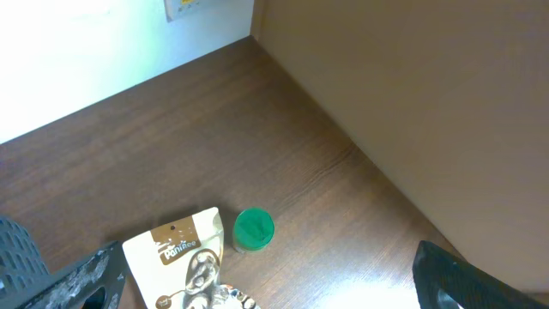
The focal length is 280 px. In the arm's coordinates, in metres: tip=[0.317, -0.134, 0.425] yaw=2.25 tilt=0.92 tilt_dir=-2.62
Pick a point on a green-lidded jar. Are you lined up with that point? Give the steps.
Green-lidded jar: at (254, 224)
Spot straight below the gripper: (224, 287)
Gap right in the image ≈ 0.038 m
Gap up in the image ≈ 0.092 m
Image right, in the arm's axes = (cos(yaw), sin(yaw)) = (cos(2.25), sin(2.25)) = (-0.628, 0.778)
Image up, in the arm's axes = (-sin(yaw), cos(yaw)) = (-0.778, -0.628)
Move = gap right × image right + gap up × image up = 0.038 × (-0.628, 0.778) + 0.092 × (-0.778, -0.628) = (-0.095, -0.028) m
Goal = tip + move = (0.317, -0.134) + (-0.095, -0.028) = (0.222, -0.162) m
Length of the move = √((-0.095)² + (-0.028)²) = 0.099 m
Lined up (within 0.02 m)? 0.099 ≥ 0.02, so no
